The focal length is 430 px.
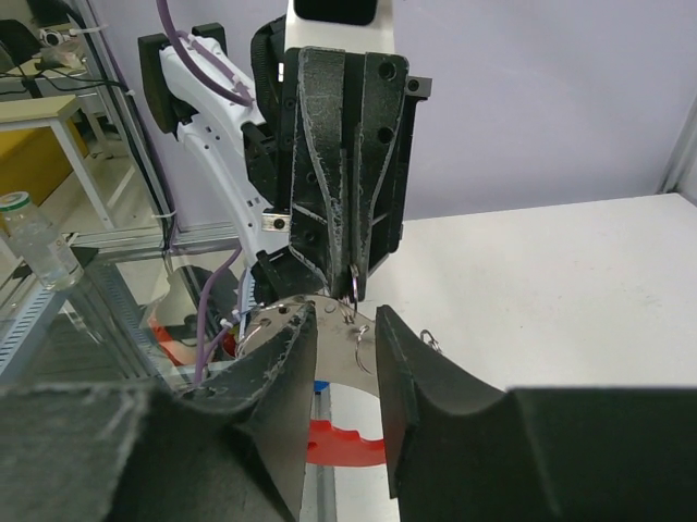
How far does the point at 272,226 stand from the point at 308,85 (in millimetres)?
77

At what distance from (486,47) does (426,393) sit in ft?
2.46

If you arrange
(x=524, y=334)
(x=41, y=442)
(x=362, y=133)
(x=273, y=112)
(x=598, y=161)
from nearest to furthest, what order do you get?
(x=41, y=442), (x=362, y=133), (x=273, y=112), (x=524, y=334), (x=598, y=161)

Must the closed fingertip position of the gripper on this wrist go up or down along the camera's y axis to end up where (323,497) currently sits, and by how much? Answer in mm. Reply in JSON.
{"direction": "down", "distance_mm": 223}

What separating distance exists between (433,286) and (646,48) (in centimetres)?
54.2

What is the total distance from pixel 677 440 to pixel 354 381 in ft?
0.44

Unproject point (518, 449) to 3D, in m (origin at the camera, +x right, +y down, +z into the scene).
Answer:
(0.014, 0.015, 0.034)

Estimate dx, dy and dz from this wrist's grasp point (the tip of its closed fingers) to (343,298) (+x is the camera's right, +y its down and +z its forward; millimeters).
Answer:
(-1, -5, 9)

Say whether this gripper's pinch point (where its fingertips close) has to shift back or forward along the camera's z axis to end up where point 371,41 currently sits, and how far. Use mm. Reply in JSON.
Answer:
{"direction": "forward", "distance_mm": 64}

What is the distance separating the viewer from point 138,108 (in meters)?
0.69

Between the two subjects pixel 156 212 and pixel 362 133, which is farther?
pixel 156 212

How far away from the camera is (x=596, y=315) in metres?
0.59

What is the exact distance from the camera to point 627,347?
548 mm

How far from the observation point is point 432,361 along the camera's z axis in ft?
0.31

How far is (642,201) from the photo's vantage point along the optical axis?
2.647 ft

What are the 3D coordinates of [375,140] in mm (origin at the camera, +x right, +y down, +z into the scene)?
(11, -56, 191)

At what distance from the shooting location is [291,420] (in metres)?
0.08

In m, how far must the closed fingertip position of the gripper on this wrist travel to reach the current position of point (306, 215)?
0.07

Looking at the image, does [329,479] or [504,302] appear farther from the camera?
[504,302]

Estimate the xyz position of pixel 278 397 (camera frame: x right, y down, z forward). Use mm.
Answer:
(-12, 22, 71)

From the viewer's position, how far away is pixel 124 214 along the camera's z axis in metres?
2.23

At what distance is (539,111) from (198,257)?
69.7 centimetres

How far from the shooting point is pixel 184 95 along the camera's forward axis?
45.2 centimetres

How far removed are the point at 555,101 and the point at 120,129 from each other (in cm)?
75.2

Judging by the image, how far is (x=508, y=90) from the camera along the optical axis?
734 millimetres

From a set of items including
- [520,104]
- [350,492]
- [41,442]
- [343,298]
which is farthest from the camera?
[520,104]

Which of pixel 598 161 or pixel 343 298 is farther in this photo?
pixel 598 161
